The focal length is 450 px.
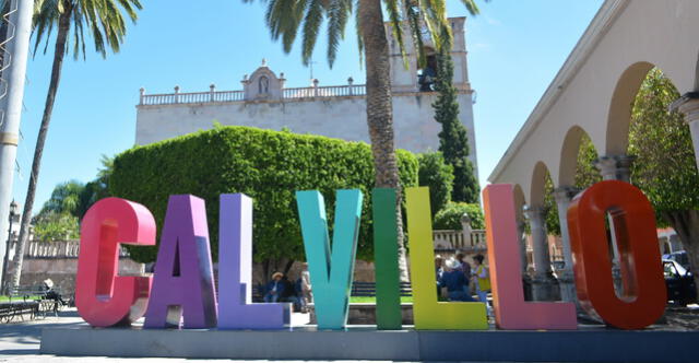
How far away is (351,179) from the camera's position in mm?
19750

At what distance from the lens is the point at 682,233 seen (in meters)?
15.3

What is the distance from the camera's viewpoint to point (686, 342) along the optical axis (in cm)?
612

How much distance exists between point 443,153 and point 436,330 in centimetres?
2771

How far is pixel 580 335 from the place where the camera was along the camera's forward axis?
638 cm

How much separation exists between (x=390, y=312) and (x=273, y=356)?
1.94 metres

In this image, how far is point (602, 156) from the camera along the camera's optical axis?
9195 millimetres

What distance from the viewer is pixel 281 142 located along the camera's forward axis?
63.0 feet

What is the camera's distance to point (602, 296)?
652 centimetres

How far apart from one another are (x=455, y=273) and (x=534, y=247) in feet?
28.7

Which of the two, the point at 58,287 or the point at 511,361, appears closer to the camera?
the point at 511,361

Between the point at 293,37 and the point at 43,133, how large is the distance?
12.7m

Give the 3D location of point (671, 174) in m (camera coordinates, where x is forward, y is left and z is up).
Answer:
(13.16, -9.37, 0.21)

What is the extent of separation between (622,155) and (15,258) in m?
22.4

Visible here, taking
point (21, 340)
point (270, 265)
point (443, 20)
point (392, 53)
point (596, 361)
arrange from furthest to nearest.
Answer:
point (392, 53) → point (270, 265) → point (443, 20) → point (21, 340) → point (596, 361)

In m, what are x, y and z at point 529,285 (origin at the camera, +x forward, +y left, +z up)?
(14.45, -5.75, -3.34)

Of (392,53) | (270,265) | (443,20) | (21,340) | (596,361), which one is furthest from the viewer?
(392,53)

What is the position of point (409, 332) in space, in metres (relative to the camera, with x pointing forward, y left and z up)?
(6.77, -0.89, -2.27)

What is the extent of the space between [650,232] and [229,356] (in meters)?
6.58

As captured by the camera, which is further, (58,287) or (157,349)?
(58,287)

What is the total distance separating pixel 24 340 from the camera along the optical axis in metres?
9.28

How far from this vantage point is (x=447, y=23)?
1490cm

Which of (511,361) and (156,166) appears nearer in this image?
(511,361)
